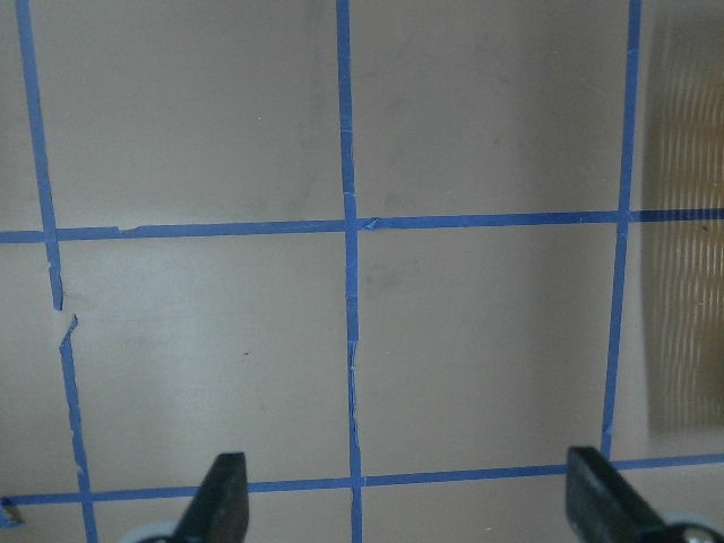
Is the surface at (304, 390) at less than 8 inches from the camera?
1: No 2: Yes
1
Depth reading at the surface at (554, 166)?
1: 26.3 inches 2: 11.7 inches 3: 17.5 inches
3
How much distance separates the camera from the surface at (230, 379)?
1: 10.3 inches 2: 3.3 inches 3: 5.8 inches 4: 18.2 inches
4
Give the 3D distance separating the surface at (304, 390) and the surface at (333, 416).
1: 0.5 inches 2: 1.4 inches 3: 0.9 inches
2
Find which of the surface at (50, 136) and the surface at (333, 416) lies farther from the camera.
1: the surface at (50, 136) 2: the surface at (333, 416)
2
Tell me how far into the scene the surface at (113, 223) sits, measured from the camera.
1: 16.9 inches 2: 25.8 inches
1
